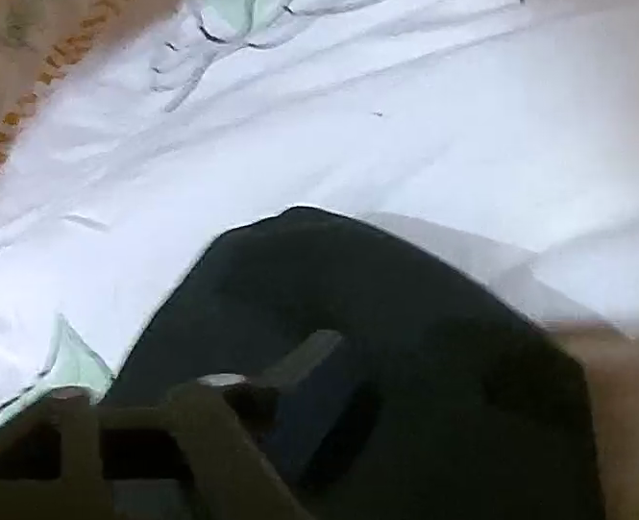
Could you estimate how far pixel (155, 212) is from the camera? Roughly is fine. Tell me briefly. From where the picture was taken, pixel (155, 212) is about 32 cm away.
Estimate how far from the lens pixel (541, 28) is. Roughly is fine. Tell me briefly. Relative to the camera, pixel (541, 28) sits at a depth of 22 cm.
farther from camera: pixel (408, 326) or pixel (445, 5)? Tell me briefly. Between pixel (408, 326) and pixel (445, 5), the one lying at greater depth is pixel (445, 5).
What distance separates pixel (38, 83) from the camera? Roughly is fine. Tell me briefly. Pixel (38, 83) lies at roughly 78 cm from the camera.
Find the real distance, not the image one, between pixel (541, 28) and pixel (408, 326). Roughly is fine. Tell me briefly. Measured point to point, pixel (541, 28) and pixel (408, 326) are 12 cm apart.
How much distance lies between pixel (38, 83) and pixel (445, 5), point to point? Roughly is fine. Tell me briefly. Measured in 3D, the distance from pixel (38, 83) to pixel (445, 5) is 63 cm.
